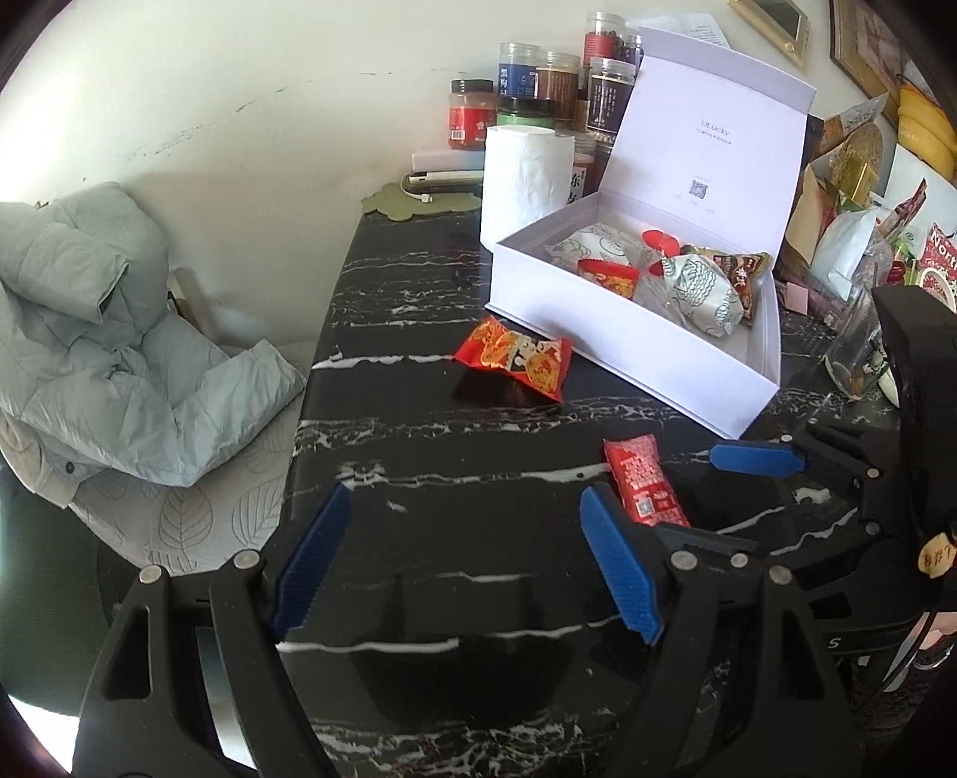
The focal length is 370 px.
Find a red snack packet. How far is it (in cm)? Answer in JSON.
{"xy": [536, 363], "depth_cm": 22.9}
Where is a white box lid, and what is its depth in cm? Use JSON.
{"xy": [716, 122], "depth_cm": 26.8}
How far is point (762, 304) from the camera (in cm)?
27.3
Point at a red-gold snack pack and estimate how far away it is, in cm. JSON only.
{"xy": [619, 279], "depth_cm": 27.4}
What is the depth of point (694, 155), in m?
0.298
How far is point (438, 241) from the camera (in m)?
0.379
